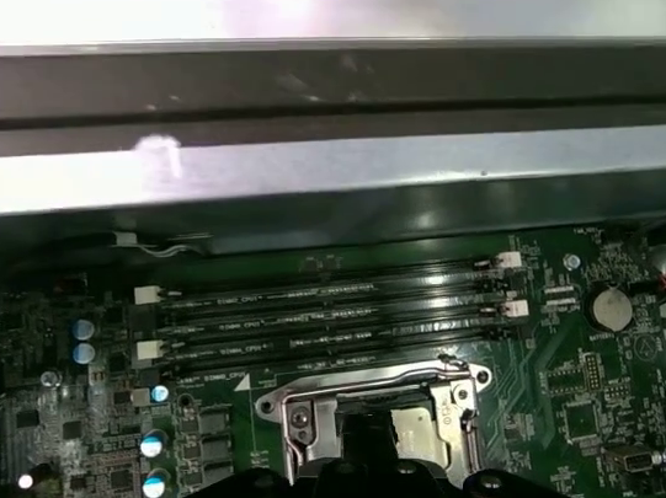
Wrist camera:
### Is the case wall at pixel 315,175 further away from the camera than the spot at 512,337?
no

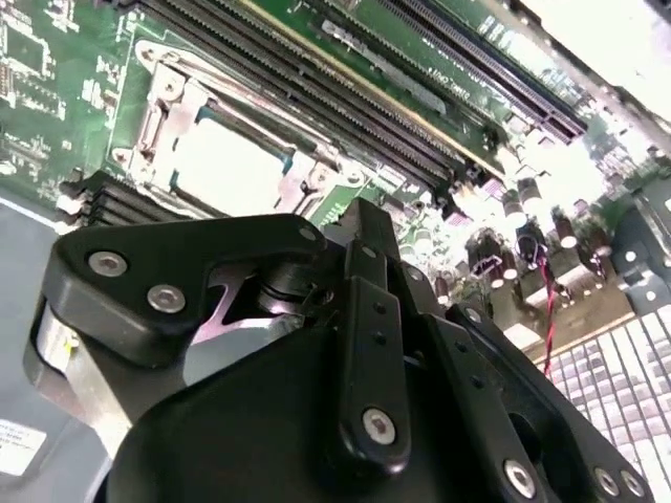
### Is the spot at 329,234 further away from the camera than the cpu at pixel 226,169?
no

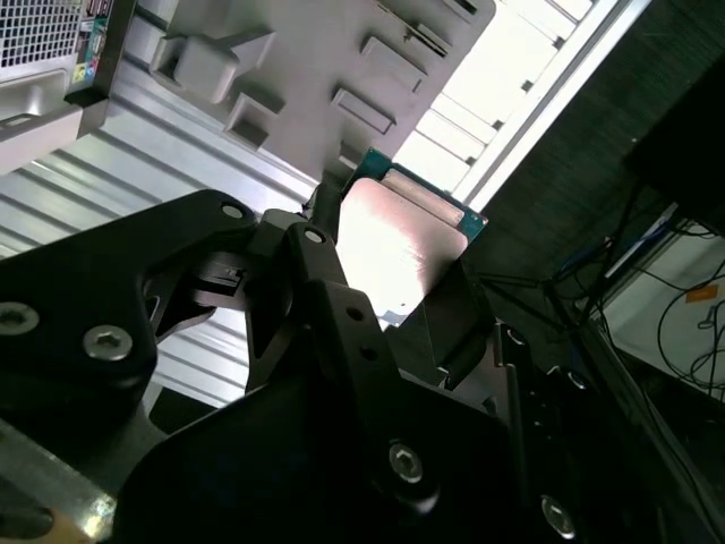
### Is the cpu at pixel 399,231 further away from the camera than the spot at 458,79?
no

